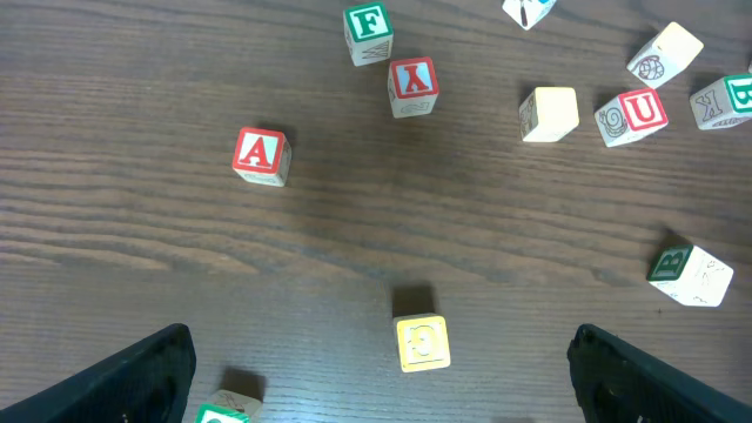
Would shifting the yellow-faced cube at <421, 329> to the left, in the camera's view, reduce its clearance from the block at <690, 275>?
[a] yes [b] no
[b] no
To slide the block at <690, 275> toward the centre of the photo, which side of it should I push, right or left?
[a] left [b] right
[b] right
